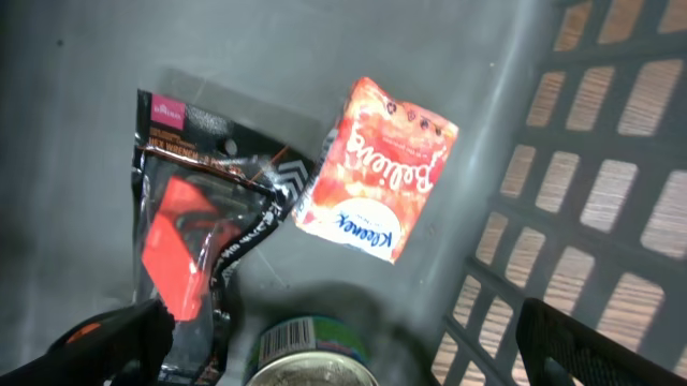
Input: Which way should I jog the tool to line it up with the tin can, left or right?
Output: Left
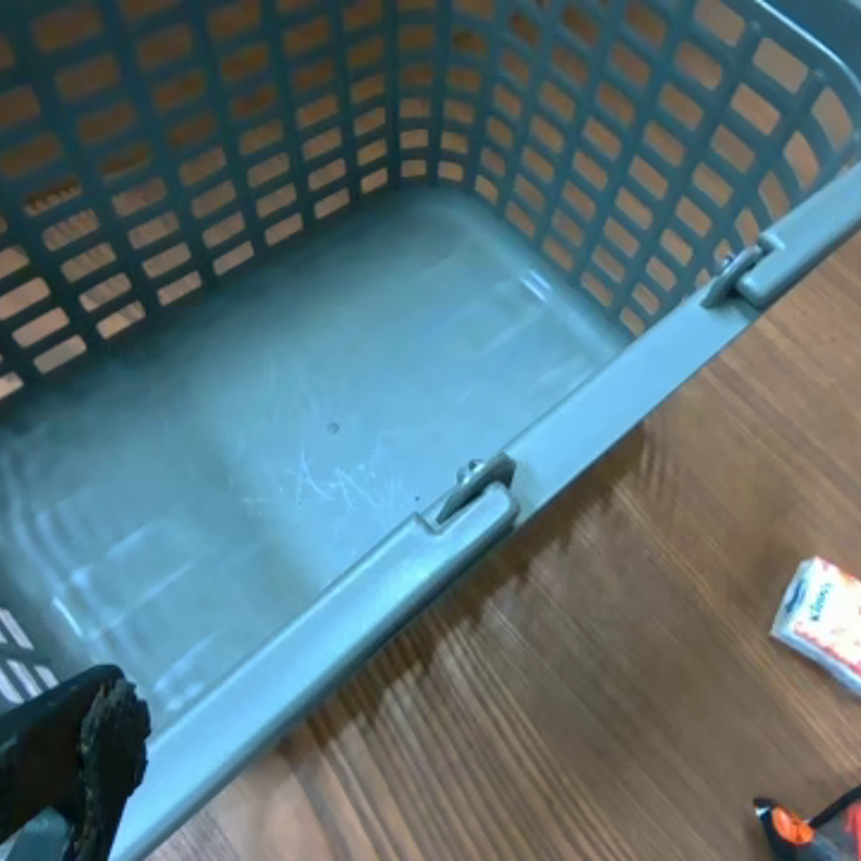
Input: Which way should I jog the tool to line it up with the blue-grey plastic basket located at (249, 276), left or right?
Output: Left
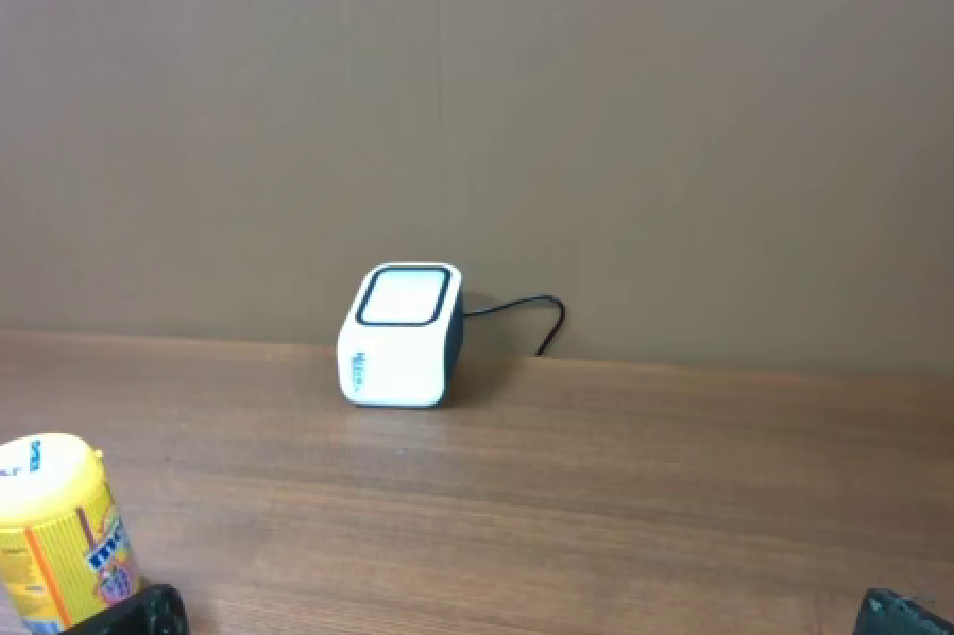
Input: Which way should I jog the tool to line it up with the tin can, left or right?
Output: Left
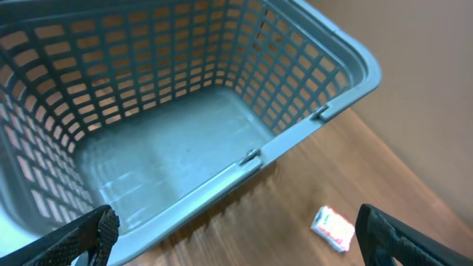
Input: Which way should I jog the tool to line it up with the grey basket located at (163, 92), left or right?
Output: Left
